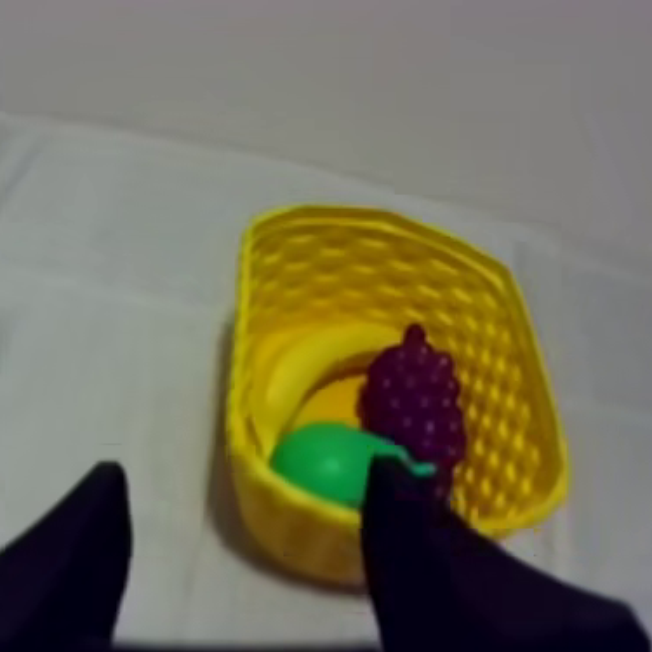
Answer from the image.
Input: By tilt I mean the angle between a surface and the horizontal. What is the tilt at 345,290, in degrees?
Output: 78°
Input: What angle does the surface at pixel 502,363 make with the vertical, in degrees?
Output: 12°
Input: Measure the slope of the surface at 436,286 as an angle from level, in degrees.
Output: 80°
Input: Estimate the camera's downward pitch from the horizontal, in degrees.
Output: 45°
